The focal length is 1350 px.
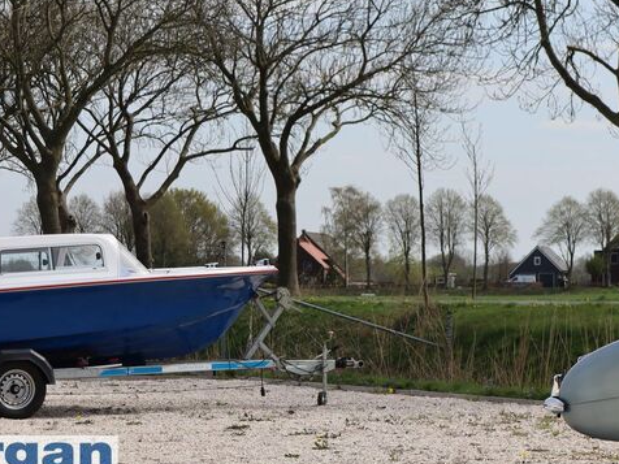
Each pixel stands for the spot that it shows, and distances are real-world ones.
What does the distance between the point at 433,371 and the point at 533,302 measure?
6198 mm

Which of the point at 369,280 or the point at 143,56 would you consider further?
the point at 369,280

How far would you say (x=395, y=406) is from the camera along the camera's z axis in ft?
52.6

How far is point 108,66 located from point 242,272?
18.1m

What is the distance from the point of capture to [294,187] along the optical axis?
1509 inches

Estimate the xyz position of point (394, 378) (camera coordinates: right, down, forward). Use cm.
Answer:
(121, 210, 1923)

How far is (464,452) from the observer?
11417mm

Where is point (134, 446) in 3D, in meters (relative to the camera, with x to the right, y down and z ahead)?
(-1.56, 1.91, 12.00)

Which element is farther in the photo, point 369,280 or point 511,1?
point 369,280

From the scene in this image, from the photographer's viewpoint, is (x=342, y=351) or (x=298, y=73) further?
(x=298, y=73)

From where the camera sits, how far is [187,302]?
52.5 feet

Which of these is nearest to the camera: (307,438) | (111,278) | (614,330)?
(307,438)

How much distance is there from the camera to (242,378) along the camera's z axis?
21.0 meters

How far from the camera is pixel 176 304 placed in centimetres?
1594

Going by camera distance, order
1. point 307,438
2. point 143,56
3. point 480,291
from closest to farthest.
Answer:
point 307,438 → point 143,56 → point 480,291

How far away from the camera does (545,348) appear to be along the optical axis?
21.1 meters

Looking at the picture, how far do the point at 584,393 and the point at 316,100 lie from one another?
29.0 metres

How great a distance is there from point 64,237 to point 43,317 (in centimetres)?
101

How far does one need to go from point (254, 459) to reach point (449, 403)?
5.74m

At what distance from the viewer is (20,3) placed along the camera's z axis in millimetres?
31734

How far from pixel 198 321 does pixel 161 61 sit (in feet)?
76.5

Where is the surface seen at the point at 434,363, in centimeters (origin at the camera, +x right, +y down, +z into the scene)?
(195, 204, 2092)

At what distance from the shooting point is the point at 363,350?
74.0 ft
